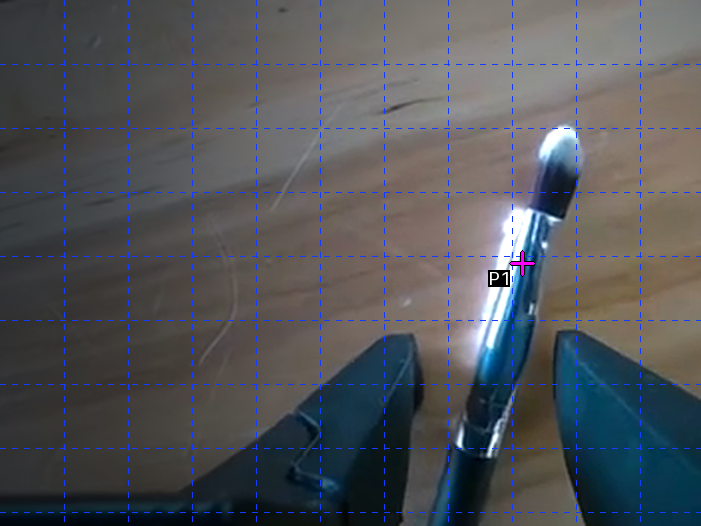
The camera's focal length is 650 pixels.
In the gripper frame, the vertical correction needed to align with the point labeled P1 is 0.7 inches up.
